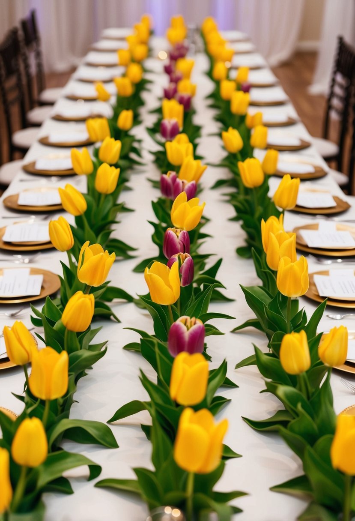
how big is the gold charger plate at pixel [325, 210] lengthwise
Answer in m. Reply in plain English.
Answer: The true length of the gold charger plate at pixel [325, 210], not its pixel size, is 0.29 metres.
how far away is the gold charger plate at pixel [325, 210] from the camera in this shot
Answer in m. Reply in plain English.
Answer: The distance between the lens and the gold charger plate at pixel [325, 210] is 4.97 metres.
